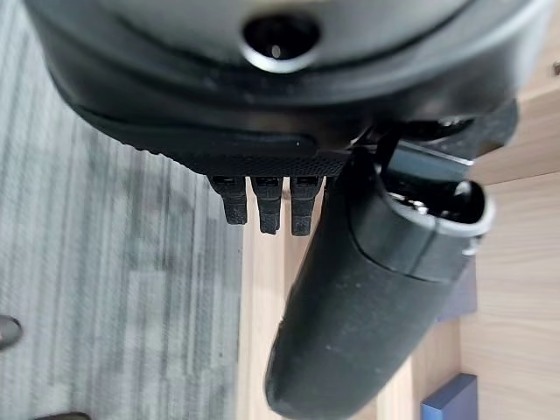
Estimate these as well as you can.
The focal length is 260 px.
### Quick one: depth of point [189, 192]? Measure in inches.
approximately 26.9 in

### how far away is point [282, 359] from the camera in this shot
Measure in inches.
approximately 2.9 in

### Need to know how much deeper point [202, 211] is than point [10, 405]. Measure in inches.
approximately 10.3 in

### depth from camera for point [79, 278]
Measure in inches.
approximately 20.6 in

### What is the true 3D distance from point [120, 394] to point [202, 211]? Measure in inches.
approximately 16.8 in

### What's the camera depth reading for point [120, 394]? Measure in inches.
approximately 21.5 in

